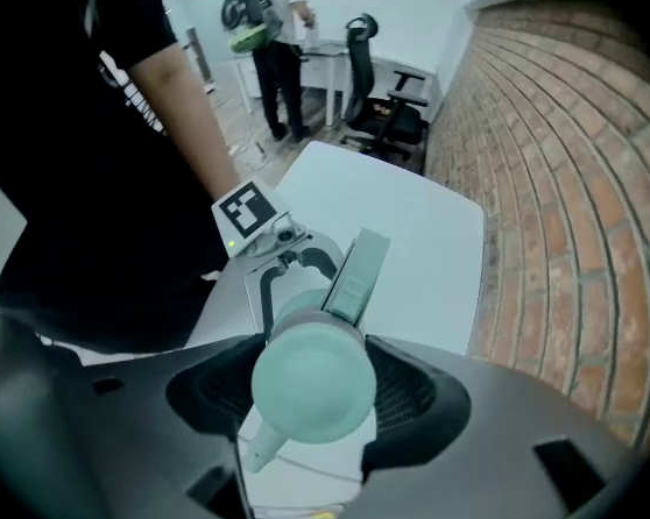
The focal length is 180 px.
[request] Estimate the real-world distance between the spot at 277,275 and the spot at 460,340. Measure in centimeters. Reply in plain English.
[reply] About 41.7 centimeters apart.
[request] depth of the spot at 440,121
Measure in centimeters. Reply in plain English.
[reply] Roughly 114.4 centimeters from the viewpoint.
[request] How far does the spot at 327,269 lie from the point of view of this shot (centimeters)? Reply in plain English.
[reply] Somewhere near 24.9 centimeters.
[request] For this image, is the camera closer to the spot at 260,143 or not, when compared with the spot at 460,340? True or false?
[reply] False.
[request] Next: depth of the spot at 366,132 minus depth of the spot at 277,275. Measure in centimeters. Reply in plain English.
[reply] 82.2 centimeters more distance.
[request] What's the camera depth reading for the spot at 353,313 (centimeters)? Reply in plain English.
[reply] About 9.7 centimeters from the camera.
